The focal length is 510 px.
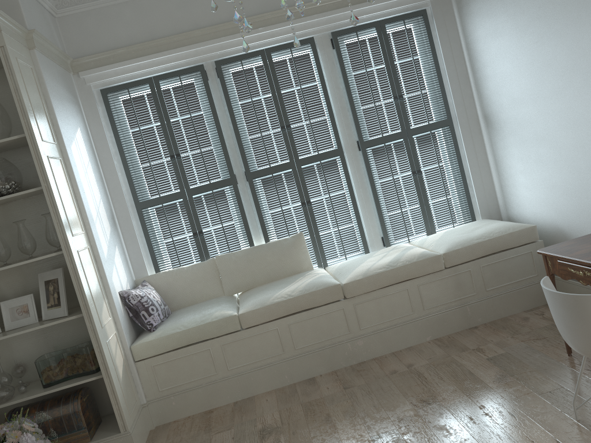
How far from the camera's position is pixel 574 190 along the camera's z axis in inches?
139

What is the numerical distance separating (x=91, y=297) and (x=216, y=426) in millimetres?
1173

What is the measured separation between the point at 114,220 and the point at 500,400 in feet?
10.1

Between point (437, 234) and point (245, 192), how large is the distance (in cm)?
169

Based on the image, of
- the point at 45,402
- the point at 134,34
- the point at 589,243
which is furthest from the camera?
the point at 134,34

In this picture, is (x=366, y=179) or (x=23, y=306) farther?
(x=366, y=179)

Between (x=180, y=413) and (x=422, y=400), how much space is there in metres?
1.73

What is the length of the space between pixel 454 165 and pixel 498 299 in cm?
133

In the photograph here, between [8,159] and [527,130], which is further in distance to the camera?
[527,130]

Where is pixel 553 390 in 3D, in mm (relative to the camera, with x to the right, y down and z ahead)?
(1382, 903, 2738)

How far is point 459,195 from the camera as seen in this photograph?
4575mm

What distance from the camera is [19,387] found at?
128 inches

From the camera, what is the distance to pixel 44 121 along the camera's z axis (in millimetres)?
3255

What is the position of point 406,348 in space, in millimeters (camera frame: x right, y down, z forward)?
(824, 948, 3814)

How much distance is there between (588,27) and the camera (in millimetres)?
3004

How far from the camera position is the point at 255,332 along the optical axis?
145 inches

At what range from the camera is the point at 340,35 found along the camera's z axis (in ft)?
14.3

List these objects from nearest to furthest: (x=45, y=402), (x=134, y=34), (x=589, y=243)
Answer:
(x=589, y=243), (x=45, y=402), (x=134, y=34)

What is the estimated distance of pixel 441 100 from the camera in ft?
15.0

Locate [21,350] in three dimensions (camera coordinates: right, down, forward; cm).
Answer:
(-186, 87, 346)

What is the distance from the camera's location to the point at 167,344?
11.8 ft

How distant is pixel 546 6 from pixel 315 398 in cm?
297

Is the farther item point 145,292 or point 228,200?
point 228,200
